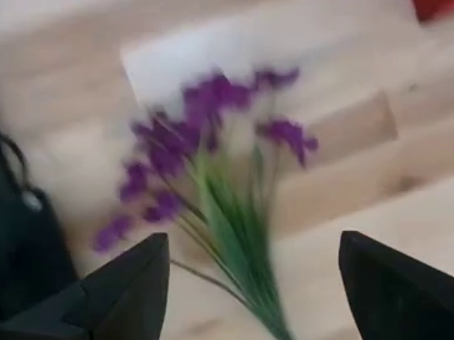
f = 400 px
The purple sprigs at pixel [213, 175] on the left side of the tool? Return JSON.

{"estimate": true}

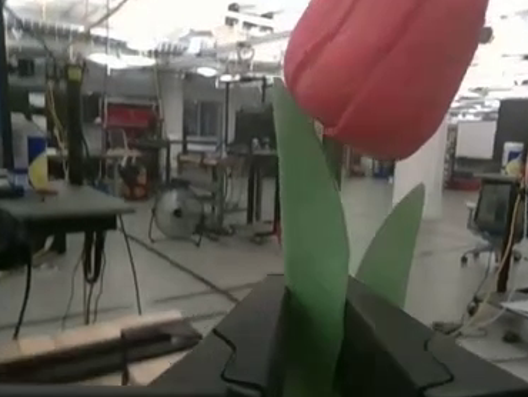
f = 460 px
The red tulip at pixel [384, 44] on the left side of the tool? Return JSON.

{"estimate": false}

